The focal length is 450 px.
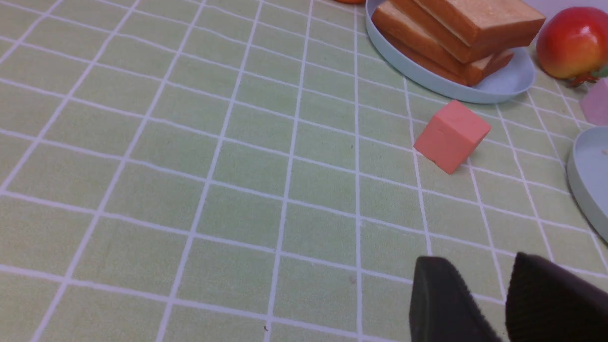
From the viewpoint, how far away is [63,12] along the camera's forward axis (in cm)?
34.9

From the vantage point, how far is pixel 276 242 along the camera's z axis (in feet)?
0.849

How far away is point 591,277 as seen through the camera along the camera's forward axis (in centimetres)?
32.2

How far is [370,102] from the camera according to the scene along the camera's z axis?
0.394 m

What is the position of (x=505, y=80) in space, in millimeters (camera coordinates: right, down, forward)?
(212, -95, 471)

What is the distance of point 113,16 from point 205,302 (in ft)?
0.855

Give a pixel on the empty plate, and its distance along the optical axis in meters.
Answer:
[597, 177], 0.419 meters

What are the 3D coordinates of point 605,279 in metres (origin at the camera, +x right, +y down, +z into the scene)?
(0.221, 0.079, 0.324)

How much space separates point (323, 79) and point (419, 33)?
10.2 cm

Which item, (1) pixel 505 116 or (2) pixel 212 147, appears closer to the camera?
(2) pixel 212 147

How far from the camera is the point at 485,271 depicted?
293mm

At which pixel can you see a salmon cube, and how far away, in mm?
(453, 135), 333 mm

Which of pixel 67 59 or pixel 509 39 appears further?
pixel 509 39

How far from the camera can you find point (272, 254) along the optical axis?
252mm

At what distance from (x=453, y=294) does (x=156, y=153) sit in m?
0.226

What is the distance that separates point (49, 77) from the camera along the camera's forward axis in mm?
295

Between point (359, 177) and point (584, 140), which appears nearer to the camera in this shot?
point (359, 177)

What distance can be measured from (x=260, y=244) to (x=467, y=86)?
0.892 feet

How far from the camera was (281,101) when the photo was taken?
14.00 inches
